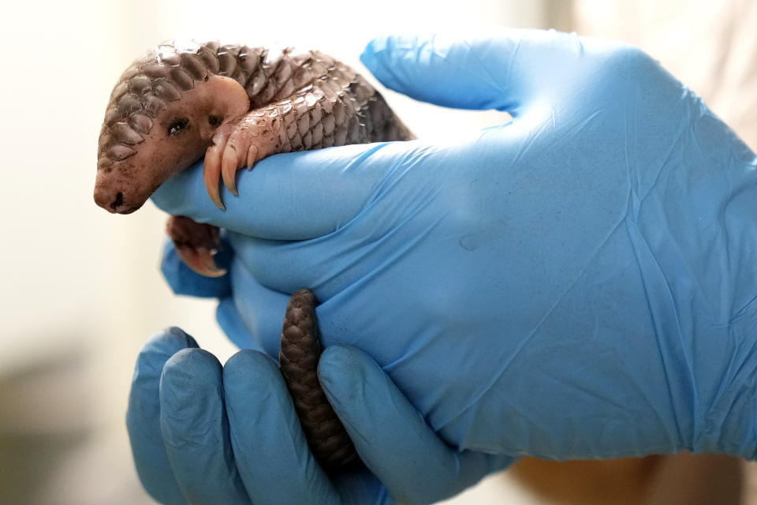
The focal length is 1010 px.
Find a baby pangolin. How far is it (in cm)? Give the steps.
Location: (233, 140)
Edges: (192, 42), (347, 465)
Apparent span = sqrt((347 - 192)^2 + (465 - 42)^2) = 451 px
Real span ≈ 12.0 cm
Distance from the camera = focal length * real span / apparent span = 1010 * 12.0 / 451 = 26.9 cm
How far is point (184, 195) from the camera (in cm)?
28.0
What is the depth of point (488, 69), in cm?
28.6
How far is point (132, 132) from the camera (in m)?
0.252
